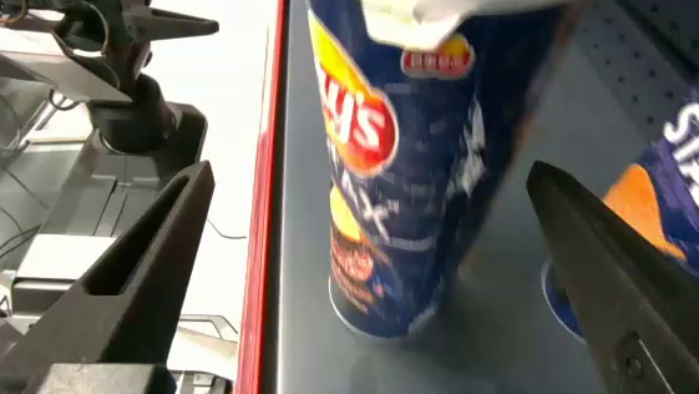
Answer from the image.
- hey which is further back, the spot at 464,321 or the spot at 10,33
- My answer is the spot at 10,33.
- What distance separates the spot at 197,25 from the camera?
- Roughly 350mm.
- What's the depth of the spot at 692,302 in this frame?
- Looks like 77mm.
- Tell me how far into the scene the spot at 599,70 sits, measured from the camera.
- That's 366mm.
